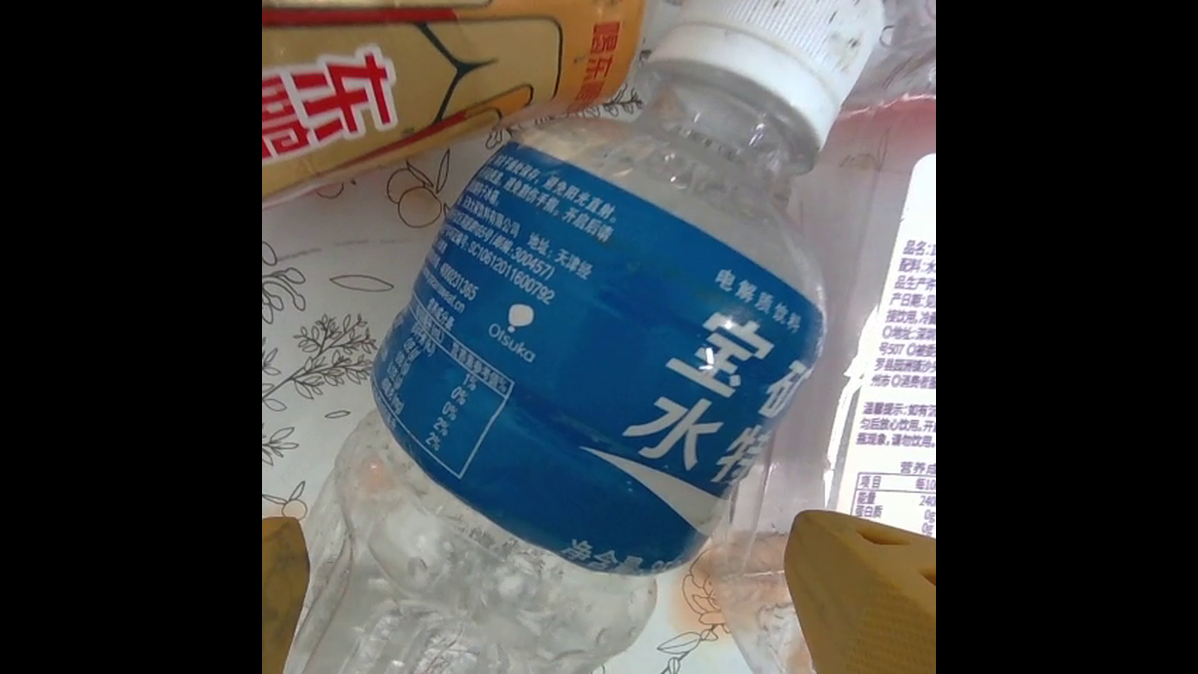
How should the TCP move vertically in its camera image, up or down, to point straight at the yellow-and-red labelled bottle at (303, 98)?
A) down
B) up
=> B
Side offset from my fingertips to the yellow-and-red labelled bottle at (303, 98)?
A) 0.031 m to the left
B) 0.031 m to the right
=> A
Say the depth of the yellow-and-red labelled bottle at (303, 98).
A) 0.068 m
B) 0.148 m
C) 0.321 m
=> A
